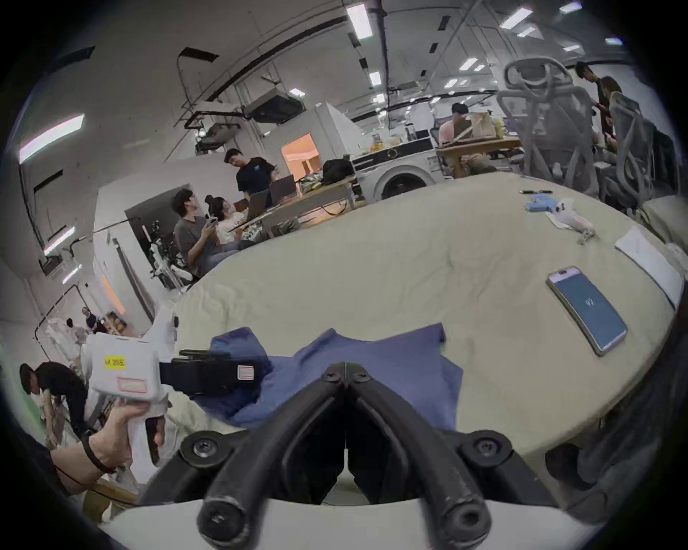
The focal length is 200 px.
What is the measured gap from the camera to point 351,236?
68.1cm

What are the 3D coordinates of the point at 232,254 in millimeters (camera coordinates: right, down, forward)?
(-916, -168, 1501)

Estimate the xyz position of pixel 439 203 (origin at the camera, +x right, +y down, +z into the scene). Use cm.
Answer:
(34.6, -26.0, 65.9)

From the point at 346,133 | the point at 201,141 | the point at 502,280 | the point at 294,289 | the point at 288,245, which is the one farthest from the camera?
the point at 346,133

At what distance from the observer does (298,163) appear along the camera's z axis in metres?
5.748

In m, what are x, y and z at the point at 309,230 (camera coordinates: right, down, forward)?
(-0.193, -0.248, 1.094)

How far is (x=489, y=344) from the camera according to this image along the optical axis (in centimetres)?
18.6

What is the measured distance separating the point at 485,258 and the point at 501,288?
9.0 centimetres

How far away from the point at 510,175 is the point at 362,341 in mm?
1074

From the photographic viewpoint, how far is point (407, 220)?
0.618 meters

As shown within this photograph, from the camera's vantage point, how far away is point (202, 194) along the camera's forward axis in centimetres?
417.1

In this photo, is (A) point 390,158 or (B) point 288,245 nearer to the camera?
(B) point 288,245

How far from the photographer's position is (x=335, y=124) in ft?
16.538

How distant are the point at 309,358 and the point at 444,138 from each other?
2.554 metres

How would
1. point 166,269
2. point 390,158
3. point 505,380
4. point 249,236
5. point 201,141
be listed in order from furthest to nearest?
1. point 201,141
2. point 166,269
3. point 249,236
4. point 390,158
5. point 505,380

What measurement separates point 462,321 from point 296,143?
6.850m

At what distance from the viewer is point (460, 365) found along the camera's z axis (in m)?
0.185

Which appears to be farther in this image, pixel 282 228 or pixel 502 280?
pixel 282 228

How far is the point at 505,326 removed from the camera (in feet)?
0.635

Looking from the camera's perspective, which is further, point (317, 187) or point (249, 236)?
point (249, 236)

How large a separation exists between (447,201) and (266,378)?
76.0 cm

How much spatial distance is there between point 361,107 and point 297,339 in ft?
28.659
